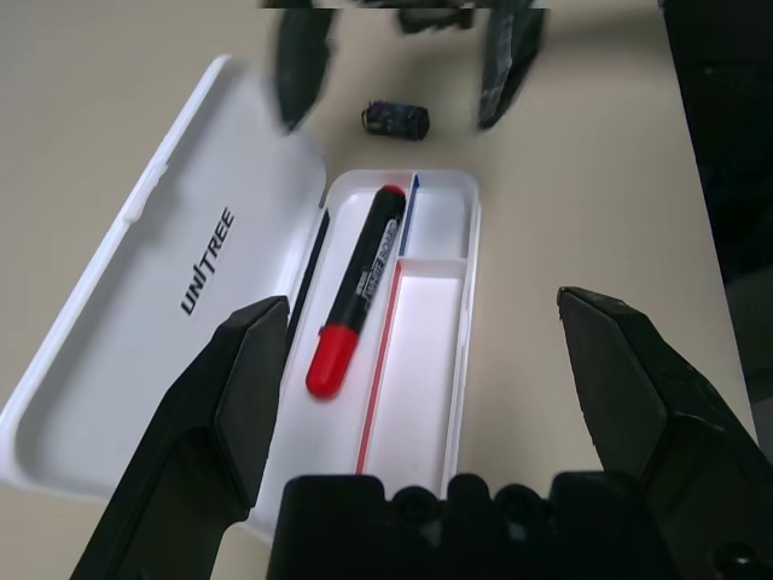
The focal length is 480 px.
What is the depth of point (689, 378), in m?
0.08
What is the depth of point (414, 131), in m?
0.30
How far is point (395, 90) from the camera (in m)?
0.34
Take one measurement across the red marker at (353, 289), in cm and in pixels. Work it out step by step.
Physical size: about 1.7 cm
Edge pixels: (341, 285), (372, 297)
Size in the image = sqrt((372 - 341)^2 + (297 - 285)^2) = 33 px
